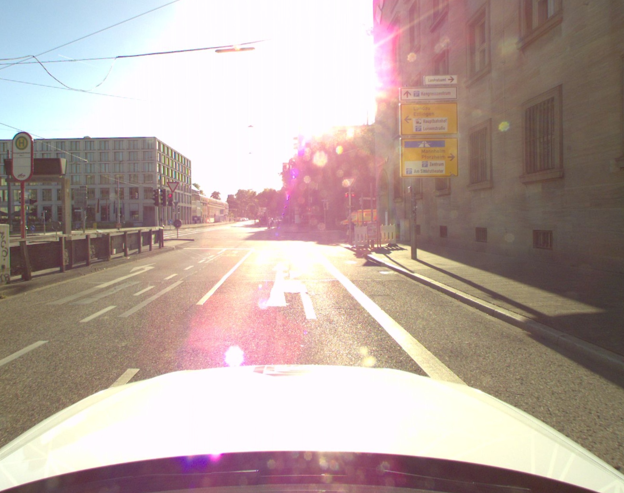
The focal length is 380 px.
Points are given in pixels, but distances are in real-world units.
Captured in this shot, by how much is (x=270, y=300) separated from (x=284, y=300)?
263 millimetres

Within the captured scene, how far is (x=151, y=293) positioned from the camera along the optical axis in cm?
766

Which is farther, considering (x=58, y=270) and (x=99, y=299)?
(x=58, y=270)

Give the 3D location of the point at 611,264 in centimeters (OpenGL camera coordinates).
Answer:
(671, -38, -929)

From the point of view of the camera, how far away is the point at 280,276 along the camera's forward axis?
10.3 metres

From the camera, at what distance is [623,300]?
6631 mm

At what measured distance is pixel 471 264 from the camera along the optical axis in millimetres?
11625

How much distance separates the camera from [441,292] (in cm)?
837

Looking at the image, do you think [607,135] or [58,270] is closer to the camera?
[607,135]

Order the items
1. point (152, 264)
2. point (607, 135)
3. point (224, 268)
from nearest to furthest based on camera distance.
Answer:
point (607, 135)
point (224, 268)
point (152, 264)

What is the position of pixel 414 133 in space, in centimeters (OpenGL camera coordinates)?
(351, 392, -1339)

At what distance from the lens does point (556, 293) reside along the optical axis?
7374 mm

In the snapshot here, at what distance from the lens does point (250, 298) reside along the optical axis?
735cm

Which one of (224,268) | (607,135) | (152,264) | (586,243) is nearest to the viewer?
(607,135)

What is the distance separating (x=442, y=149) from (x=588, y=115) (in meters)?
4.39

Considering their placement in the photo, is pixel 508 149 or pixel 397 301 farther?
pixel 508 149

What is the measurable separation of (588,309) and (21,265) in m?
11.3

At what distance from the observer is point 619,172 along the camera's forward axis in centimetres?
892

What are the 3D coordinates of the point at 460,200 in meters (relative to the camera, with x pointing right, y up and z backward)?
(6.10, 1.94, -16.37)

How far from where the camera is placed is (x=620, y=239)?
9004mm

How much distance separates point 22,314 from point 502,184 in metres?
13.7

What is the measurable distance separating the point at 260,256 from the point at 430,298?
9.24 meters

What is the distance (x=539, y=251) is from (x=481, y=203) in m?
3.54
